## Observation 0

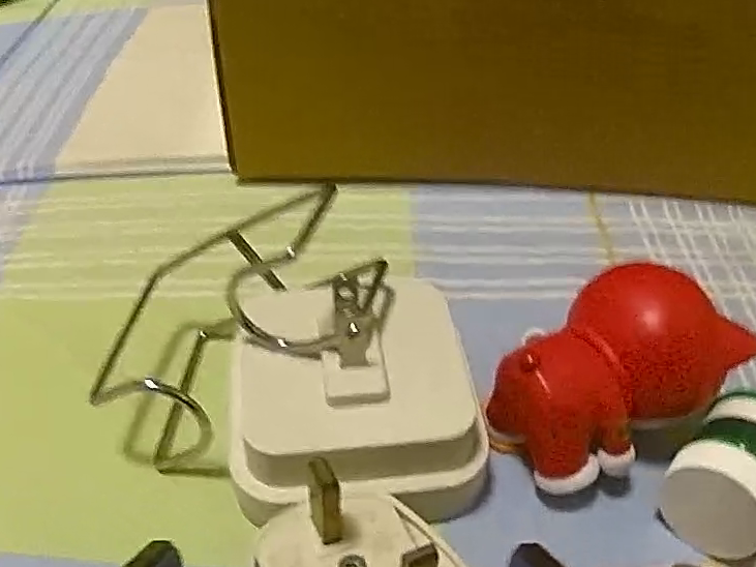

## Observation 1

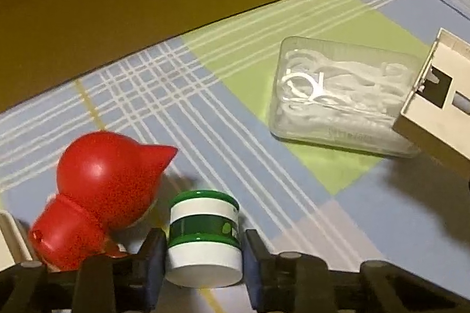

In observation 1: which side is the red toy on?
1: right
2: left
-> 2: left
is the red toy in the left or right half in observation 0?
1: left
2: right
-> 2: right
